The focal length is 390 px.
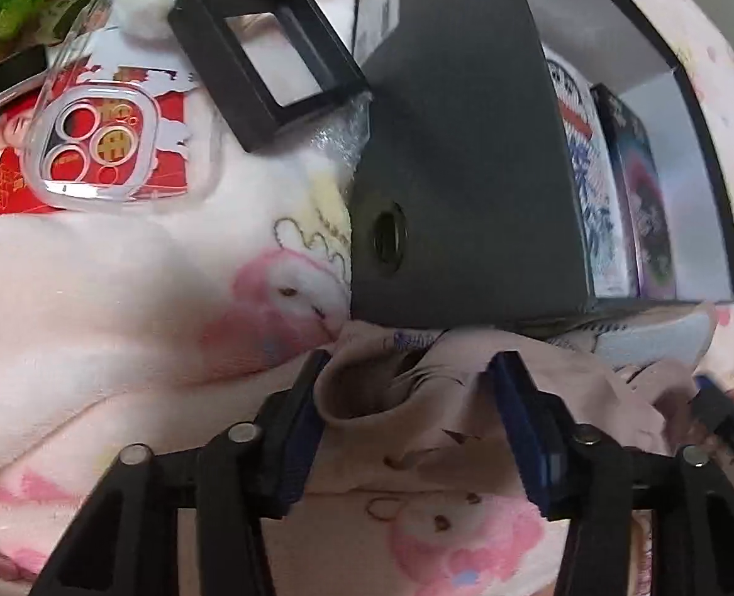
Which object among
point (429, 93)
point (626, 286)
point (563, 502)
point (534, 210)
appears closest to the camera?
point (563, 502)

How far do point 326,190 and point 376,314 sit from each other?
0.054 metres

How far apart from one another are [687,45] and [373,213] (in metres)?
0.515

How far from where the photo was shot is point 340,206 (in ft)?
0.514

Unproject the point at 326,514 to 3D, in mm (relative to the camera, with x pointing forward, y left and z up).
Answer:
(126, 17, -80)

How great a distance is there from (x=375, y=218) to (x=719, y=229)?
311 mm

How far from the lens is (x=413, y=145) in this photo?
0.130 meters

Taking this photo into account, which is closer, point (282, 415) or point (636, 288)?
point (282, 415)

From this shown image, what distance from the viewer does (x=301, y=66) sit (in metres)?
0.151

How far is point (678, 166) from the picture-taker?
25.7cm

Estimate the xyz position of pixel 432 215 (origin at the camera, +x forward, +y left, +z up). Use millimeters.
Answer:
(121, -21, 26)

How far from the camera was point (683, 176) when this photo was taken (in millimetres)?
254

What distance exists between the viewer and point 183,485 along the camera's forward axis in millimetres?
70

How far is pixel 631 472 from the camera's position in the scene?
58 mm

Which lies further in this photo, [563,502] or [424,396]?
[424,396]

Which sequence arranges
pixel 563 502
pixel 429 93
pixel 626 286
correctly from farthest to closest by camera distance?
1. pixel 626 286
2. pixel 429 93
3. pixel 563 502

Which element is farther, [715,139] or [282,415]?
[715,139]

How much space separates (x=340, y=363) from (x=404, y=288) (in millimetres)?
37

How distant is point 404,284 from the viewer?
132 mm

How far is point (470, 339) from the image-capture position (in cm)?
10.7

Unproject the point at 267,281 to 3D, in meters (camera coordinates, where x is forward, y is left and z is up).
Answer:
(0.136, 0.036, 0.005)

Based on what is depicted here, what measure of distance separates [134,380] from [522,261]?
0.117 meters

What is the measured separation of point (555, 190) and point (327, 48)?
0.428ft
